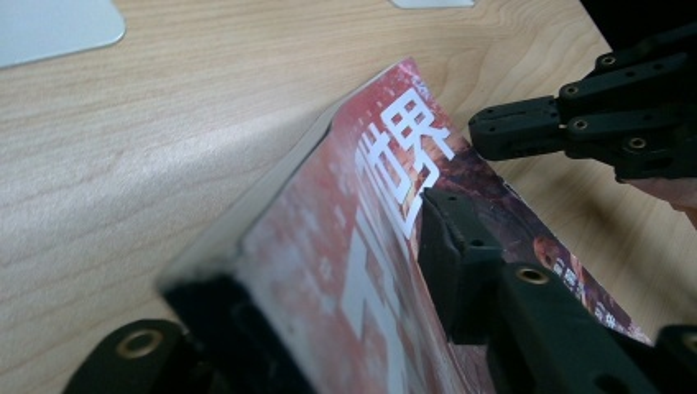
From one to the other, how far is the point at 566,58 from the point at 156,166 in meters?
0.33

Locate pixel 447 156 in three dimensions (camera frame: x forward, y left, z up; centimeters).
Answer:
(17.7, -4.9, 2.0)

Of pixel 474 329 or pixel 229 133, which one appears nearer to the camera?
pixel 474 329

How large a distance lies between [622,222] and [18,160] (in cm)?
33.1

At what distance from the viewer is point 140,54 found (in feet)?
0.41

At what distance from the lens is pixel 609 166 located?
0.903 feet

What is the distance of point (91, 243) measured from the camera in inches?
3.93

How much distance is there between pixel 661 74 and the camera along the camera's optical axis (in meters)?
0.15

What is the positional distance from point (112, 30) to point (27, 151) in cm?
5.2

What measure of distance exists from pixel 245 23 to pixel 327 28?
0.138 ft

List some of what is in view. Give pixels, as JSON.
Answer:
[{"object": "magazine", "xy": [362, 247]}]

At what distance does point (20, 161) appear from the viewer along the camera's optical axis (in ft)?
0.32

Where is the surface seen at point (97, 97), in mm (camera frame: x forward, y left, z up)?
(113, 81, 32)

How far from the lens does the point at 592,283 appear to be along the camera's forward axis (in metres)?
0.20

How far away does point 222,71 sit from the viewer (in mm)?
139

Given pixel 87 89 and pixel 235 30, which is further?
pixel 235 30

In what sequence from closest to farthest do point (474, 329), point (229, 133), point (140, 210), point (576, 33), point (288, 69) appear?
point (474, 329)
point (140, 210)
point (229, 133)
point (288, 69)
point (576, 33)

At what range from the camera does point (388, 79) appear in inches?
6.96
